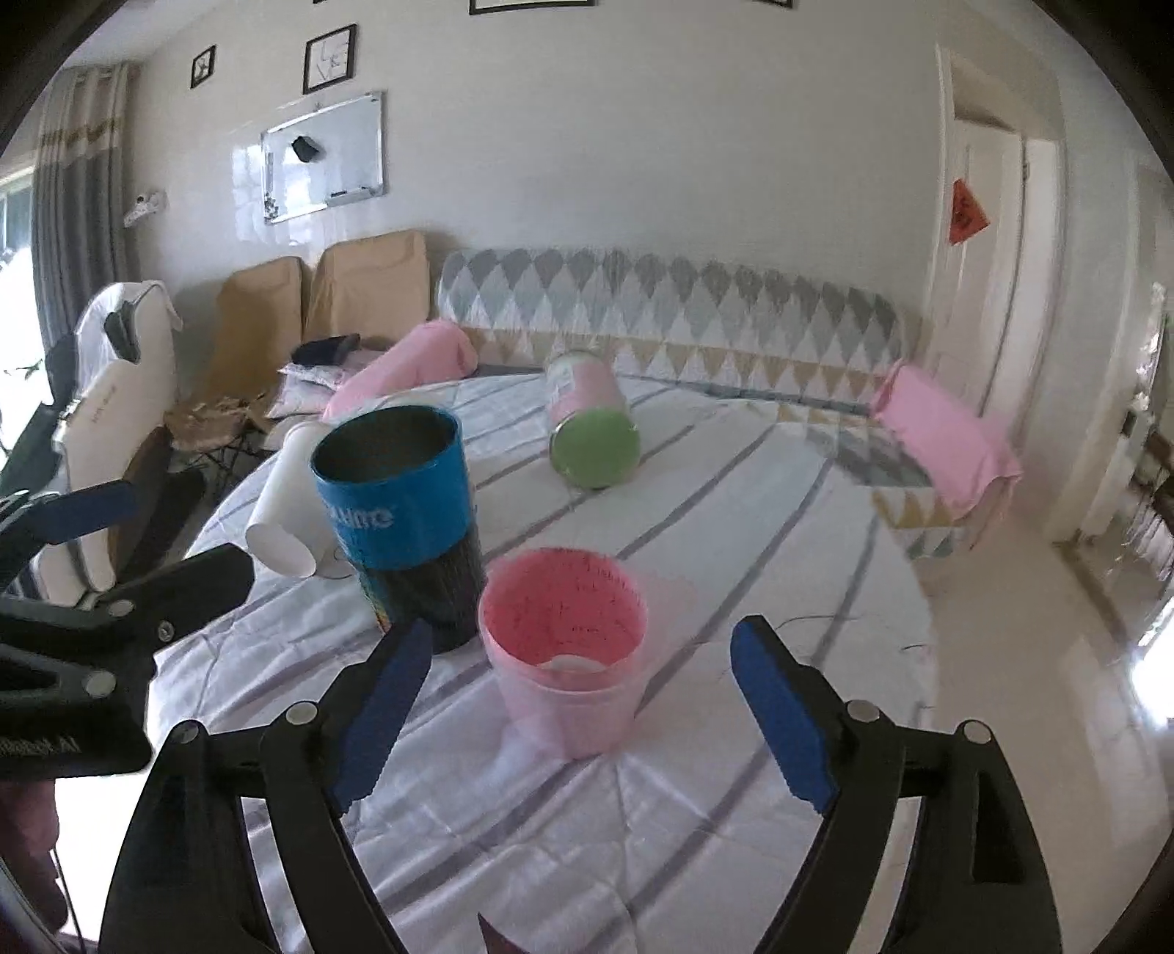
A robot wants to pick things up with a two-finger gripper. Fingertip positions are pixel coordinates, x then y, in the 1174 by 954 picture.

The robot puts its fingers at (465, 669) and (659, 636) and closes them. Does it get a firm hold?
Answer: Yes

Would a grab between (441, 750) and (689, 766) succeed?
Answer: No

